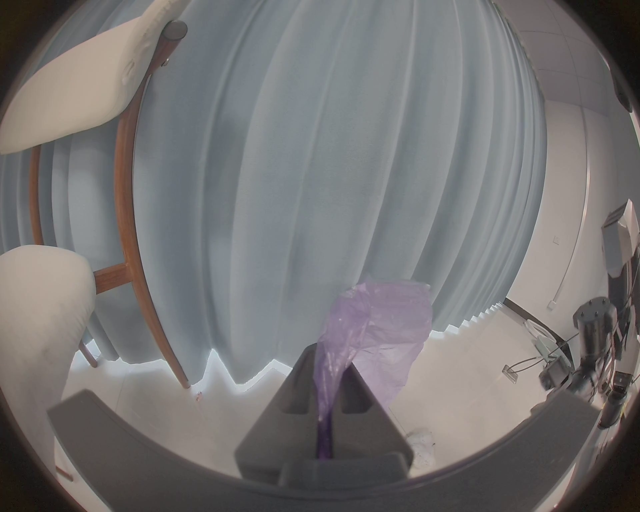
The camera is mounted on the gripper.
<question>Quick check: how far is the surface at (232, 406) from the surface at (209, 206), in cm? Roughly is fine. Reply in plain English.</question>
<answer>Around 50 cm, point to point.</answer>
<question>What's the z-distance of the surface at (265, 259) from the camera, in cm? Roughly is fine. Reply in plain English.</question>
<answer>The depth is 31 cm.</answer>
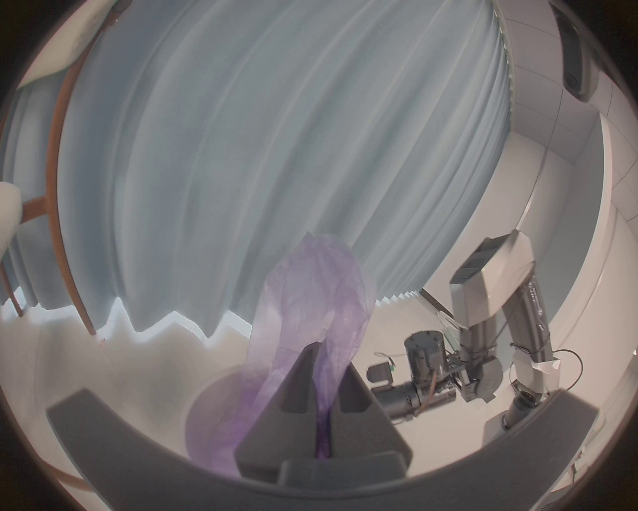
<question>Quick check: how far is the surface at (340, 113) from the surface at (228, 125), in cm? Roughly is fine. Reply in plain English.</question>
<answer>Around 25 cm, point to point.</answer>
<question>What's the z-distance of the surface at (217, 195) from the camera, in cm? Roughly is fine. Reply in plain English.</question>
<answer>The depth is 30 cm.</answer>
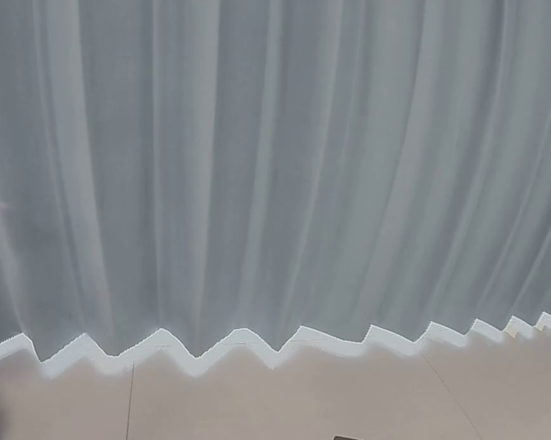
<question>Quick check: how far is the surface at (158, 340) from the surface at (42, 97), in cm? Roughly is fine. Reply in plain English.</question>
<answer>Around 62 cm, point to point.</answer>
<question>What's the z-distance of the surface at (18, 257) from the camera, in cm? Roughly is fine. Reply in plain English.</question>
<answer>The depth is 51 cm.</answer>
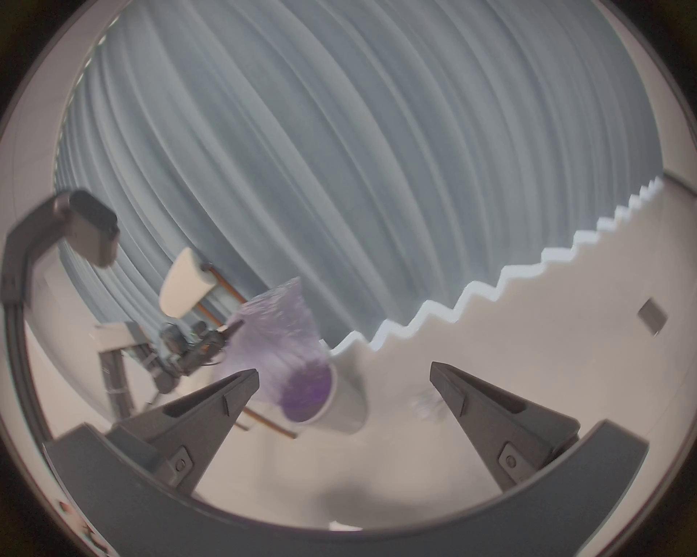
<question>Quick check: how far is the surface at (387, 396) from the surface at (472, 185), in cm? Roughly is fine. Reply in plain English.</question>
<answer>Around 74 cm, point to point.</answer>
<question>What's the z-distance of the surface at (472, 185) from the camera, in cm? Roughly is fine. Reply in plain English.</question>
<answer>The depth is 44 cm.</answer>
